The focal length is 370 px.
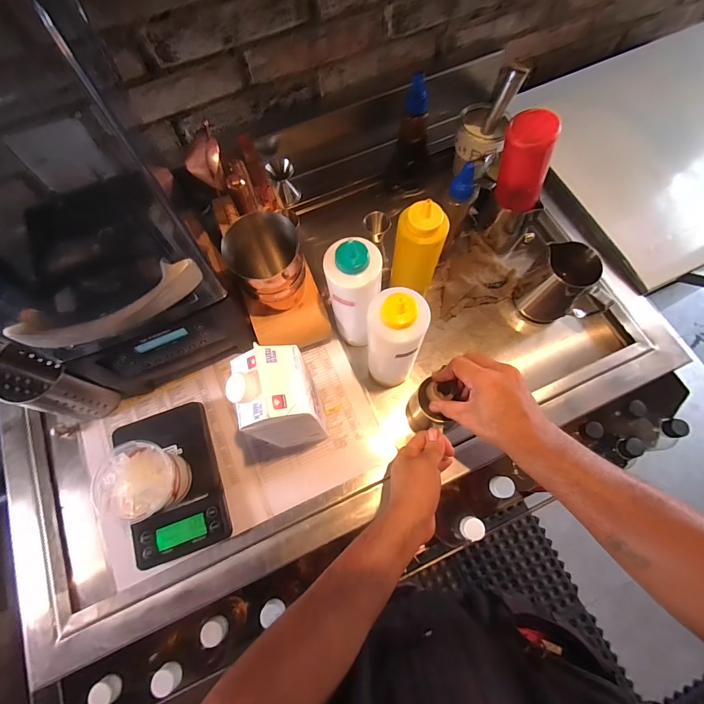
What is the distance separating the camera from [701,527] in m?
0.31

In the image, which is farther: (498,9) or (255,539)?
(498,9)

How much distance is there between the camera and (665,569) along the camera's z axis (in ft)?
1.02

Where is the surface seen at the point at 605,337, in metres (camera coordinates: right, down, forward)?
(0.415, -0.024, 0.606)

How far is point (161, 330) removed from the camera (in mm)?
454

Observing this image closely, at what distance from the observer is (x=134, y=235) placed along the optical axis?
48.5 cm

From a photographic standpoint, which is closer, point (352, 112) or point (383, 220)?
point (383, 220)

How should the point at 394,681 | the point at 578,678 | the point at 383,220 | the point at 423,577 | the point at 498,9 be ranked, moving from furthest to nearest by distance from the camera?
the point at 423,577 → the point at 498,9 → the point at 383,220 → the point at 578,678 → the point at 394,681

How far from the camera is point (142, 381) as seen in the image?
0.54 m

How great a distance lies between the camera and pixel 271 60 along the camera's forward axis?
556 millimetres

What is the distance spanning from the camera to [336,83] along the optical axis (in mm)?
624

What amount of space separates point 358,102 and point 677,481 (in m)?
1.65

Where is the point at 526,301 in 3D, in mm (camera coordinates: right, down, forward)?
(290, -84, 617)

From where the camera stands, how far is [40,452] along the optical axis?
545 millimetres

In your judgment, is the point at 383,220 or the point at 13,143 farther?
the point at 383,220

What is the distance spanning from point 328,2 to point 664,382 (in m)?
0.78

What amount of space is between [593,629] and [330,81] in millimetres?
1653

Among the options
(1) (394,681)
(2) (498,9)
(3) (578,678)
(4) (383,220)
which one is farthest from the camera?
(2) (498,9)

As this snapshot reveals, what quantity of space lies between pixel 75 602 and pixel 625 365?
833mm

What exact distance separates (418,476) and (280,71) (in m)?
0.62

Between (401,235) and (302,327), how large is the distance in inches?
7.35

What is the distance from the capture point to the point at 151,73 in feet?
1.69

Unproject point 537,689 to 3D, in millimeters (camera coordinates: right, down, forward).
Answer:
(151, 274, 302)
